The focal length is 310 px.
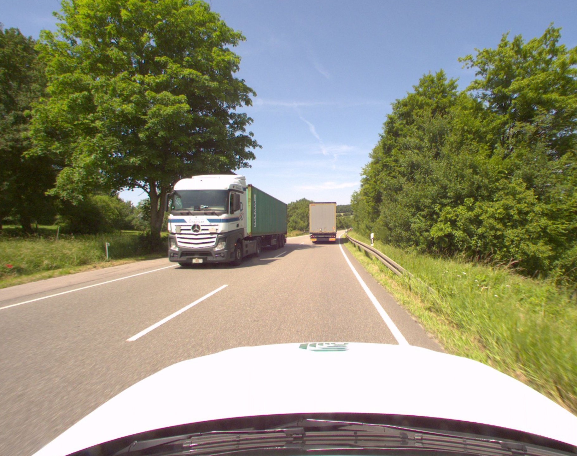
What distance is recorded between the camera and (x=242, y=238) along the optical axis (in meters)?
13.9

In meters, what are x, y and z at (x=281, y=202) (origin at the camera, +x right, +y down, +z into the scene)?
(-0.43, -2.01, 24.40)

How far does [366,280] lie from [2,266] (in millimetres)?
14764

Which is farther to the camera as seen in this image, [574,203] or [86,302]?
[574,203]

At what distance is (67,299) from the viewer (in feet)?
24.7

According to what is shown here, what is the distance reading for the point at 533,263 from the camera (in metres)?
10.0

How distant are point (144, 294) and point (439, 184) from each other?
434 inches

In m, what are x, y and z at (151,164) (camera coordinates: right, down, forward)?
(-8.35, -3.86, 19.93)

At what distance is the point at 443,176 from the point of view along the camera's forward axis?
465 inches

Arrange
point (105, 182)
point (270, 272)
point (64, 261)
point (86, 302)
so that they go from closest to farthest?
point (86, 302) < point (270, 272) < point (64, 261) < point (105, 182)

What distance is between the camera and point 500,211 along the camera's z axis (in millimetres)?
9802

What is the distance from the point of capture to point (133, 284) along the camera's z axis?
9.27m

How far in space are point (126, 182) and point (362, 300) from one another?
16.9 meters

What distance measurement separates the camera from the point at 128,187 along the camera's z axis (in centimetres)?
2082

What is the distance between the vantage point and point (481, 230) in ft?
32.9

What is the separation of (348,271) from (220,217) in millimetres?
5853

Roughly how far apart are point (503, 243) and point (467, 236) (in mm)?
1137

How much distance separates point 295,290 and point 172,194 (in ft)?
60.7

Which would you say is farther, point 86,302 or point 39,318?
point 86,302

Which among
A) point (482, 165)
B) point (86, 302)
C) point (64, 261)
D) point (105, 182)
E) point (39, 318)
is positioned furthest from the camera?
point (105, 182)

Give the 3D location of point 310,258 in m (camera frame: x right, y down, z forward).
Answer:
(1.19, 1.54, 15.40)

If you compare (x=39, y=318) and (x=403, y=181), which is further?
(x=403, y=181)

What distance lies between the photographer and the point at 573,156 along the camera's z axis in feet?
34.2
